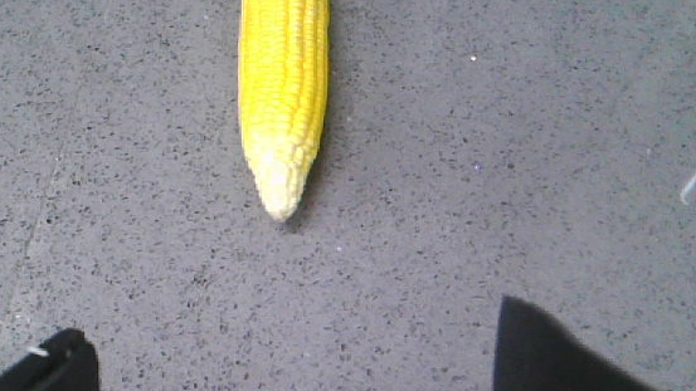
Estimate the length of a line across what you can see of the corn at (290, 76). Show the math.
Actual size ≈ 4.5 cm
Edge pixels: (238, 75), (327, 77)
Size in the image = √((327 − 238)² + (77 − 75)²) = 89 px
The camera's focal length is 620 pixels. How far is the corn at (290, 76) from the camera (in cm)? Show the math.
Depth = focal length × actual size ÷ size in the image = 620 × 4.5 ÷ 89 = 31.3 cm
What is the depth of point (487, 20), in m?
0.388
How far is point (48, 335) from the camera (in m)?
0.271
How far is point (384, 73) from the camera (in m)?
0.362
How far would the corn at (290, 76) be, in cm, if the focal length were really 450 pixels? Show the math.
Depth = focal length × actual size ÷ size in the image = 450 × 4.5 ÷ 89 = 22.8 cm
